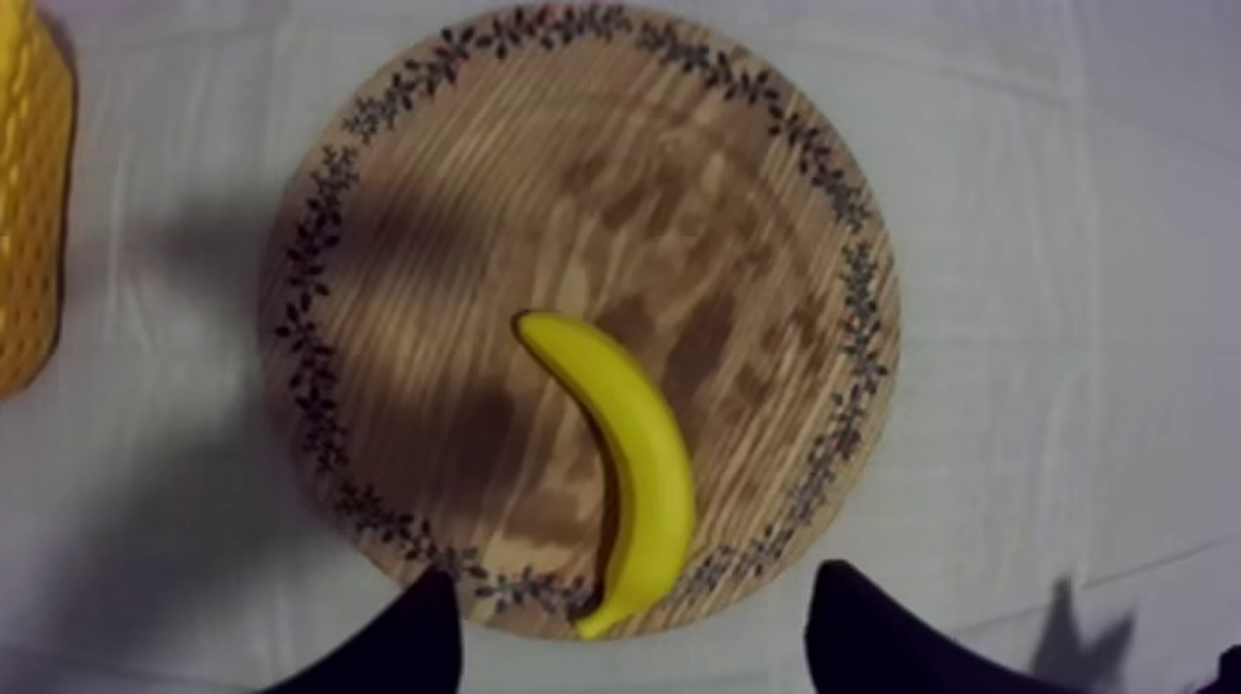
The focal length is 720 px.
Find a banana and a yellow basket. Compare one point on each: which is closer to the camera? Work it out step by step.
Banana: at (575, 349), depth ≈ 34.2 cm
Yellow basket: at (36, 83), depth ≈ 24.8 cm
Comparison: 24.8 < 34.2
Closer: yellow basket
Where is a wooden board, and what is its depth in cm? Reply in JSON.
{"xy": [575, 165], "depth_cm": 36.0}
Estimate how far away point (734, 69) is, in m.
0.365
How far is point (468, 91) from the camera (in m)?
0.348
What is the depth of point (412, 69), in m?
0.343
